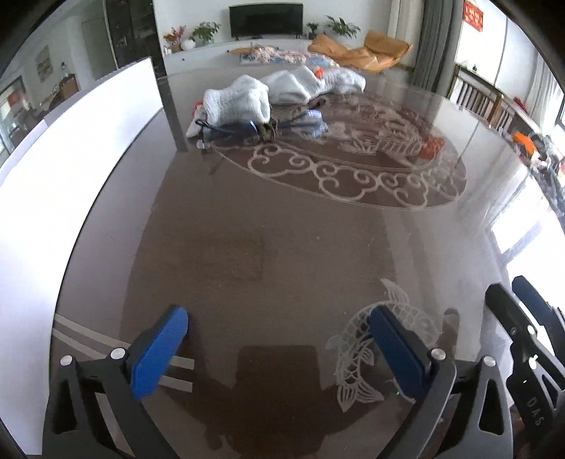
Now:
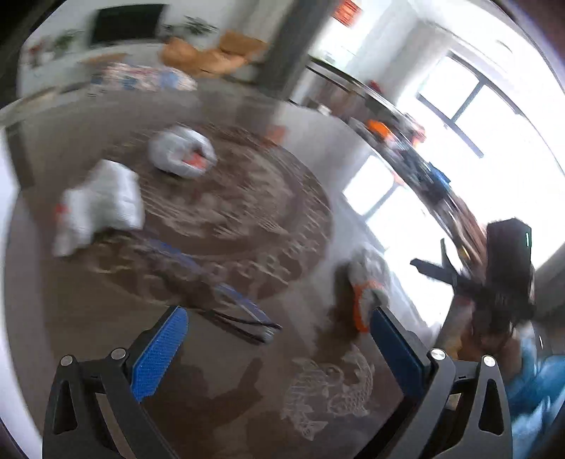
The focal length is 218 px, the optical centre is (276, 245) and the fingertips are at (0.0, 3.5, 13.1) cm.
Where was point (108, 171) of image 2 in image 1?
[243, 79]
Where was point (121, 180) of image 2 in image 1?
[253, 84]
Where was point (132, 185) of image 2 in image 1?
[263, 91]
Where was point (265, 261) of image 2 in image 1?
[384, 178]
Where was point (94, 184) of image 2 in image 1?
[229, 88]
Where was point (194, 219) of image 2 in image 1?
[321, 133]
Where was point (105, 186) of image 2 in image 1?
[239, 87]
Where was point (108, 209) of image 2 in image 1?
[238, 102]
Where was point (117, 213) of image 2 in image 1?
[246, 104]
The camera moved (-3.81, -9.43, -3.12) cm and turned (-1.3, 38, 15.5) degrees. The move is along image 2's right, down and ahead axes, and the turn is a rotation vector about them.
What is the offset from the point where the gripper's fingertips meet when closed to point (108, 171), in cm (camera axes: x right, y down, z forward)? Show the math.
Match in image 1: (243, 79)
Lens distortion: too large to triangulate
Depth ≈ 16.2 cm
Right of the camera ≈ -17.0 cm
Down from the camera ≈ -7.5 cm
From the fingertips = (right, down, depth) - fingertips = (-17.0, -7.5, 16.2) - (0.0, 3.5, 13.1) = (-17.0, -11.0, 3.1) cm
Would closing now pinch that exact spot? no
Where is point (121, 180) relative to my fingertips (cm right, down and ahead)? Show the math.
Match in image 1: (253, 84)
Lens distortion: too large to triangulate
Depth ≈ 16.1 cm
Right of the camera ≈ -14.6 cm
Down from the camera ≈ -6.1 cm
From the fingertips = (right, down, depth) - fingertips = (-14.6, -6.1, 16.1) - (0.0, 3.5, 13.1) = (-14.6, -9.6, 3.0) cm
Would closing now pinch that exact spot? no
